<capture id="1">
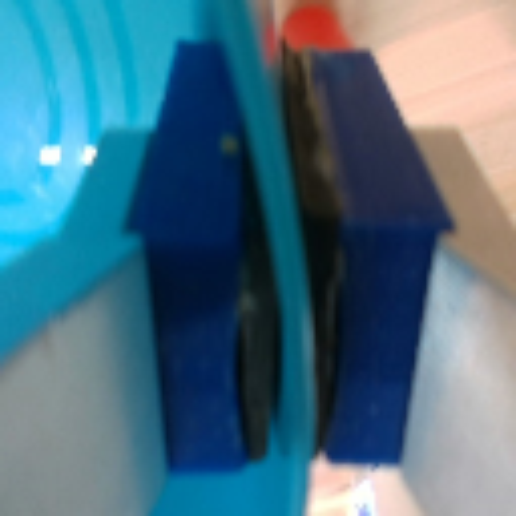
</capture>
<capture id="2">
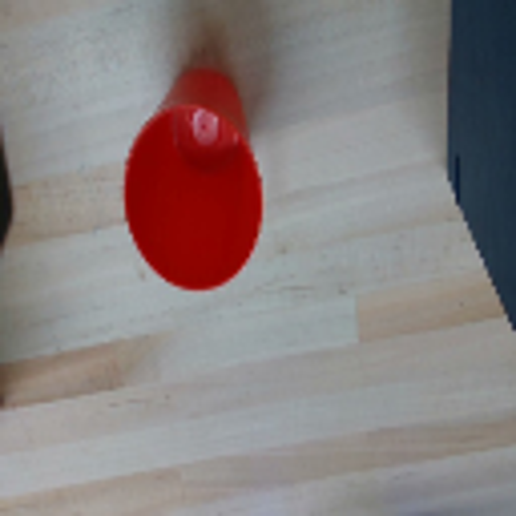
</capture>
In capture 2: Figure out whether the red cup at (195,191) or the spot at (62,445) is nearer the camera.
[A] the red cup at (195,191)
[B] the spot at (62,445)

[A] the red cup at (195,191)

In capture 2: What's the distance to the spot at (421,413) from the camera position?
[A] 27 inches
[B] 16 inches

[B] 16 inches

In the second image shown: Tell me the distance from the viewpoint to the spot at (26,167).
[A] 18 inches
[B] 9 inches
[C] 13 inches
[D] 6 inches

[C] 13 inches

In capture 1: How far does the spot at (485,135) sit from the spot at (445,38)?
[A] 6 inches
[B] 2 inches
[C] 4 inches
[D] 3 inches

[D] 3 inches

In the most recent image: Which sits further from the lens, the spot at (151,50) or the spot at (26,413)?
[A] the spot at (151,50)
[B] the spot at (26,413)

[B] the spot at (26,413)

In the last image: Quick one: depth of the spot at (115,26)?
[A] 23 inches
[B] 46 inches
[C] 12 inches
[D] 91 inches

[C] 12 inches

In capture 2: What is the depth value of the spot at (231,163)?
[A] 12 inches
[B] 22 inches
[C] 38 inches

[A] 12 inches

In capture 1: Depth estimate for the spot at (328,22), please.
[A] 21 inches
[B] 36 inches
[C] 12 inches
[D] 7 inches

[C] 12 inches

